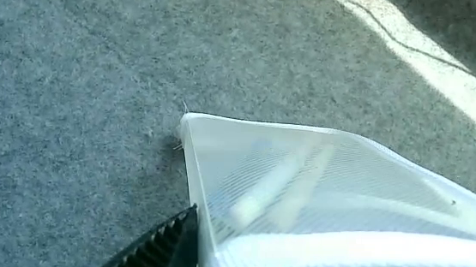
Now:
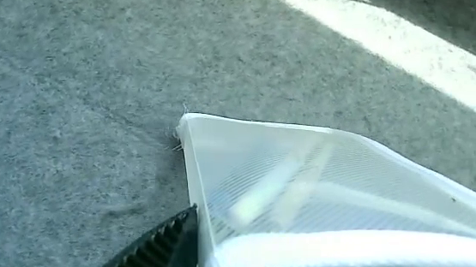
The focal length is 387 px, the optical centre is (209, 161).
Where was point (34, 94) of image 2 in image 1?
[136, 90]
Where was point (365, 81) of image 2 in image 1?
[454, 149]
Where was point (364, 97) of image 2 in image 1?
[450, 165]
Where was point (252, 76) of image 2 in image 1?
[343, 119]
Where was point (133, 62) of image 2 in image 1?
[232, 81]
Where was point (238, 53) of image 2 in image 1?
[333, 93]
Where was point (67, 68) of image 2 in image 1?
[170, 72]
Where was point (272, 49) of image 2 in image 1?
[367, 97]
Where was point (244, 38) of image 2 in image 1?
[343, 80]
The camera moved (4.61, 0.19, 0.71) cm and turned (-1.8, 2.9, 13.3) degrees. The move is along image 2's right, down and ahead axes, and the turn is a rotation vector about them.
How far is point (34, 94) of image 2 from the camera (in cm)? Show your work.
In image 1: (136, 90)
Lens distortion: small
With the camera's turn undone = (136, 90) rotated by (1.8, -2.9, -13.3) degrees = (99, 98)
Disparity in x = 99 - 34 = 65 px
Pixels from centre = 99 - 209 = -110 px
Depth = (focal length * move right - pixels from centre * move ahead) / disparity = (387 * 4.61 - (-110) * 0.71) / 65 = (1784.07 - (-78.1)) / 65 = 1862.17 / 65 = 28.6 cm
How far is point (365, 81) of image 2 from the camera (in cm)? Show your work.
In image 1: (454, 149)
Lens distortion: small
With the camera's turn undone = (454, 149) rotated by (1.8, -2.9, -13.3) degrees = (418, 85)
Disparity in x = 418 - 365 = 53 px
Pixels from centre = 418 - 209 = 209 px
Depth = (focal length * move right - pixels from centre * move ahead) / disparity = (387 * 4.61 - 209 * 0.71) / 53 = (1784.07 - 148.39) / 53 = 1635.68 / 53 = 30.9 cm
